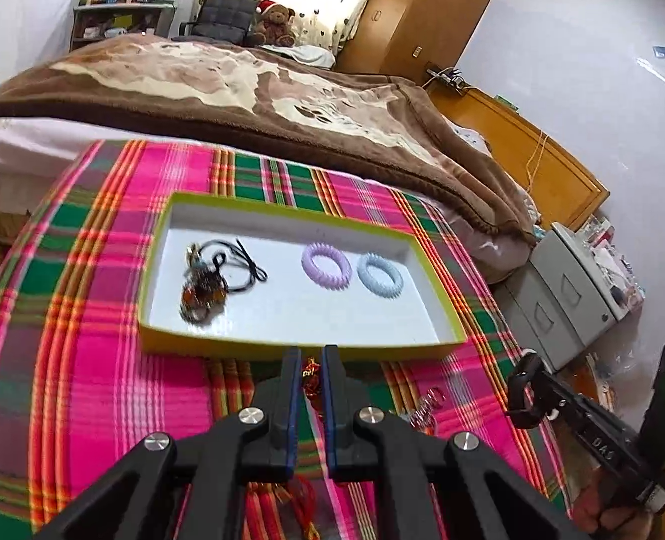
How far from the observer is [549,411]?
17.5cm

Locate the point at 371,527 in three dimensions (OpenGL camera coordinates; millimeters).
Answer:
(31, -173, -153)

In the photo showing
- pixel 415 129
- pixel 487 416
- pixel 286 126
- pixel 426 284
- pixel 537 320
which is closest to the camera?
pixel 487 416

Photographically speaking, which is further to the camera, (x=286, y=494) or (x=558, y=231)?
(x=558, y=231)

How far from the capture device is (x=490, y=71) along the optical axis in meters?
1.504

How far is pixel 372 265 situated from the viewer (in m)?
0.341

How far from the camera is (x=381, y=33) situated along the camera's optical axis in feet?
5.464

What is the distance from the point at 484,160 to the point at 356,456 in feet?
3.843

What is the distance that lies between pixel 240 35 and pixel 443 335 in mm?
2408

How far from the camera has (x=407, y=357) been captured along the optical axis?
261mm

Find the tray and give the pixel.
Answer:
[295,339]

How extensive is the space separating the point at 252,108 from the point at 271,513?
81.9 centimetres

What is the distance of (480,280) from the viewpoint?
43.5cm

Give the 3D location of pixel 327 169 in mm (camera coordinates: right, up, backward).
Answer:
(-7, 196, -579)

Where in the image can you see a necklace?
(204, 289)

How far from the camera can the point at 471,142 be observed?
133.3cm

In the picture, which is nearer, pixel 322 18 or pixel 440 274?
pixel 440 274

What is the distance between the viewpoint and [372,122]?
1137mm

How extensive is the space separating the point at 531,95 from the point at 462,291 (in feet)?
5.430
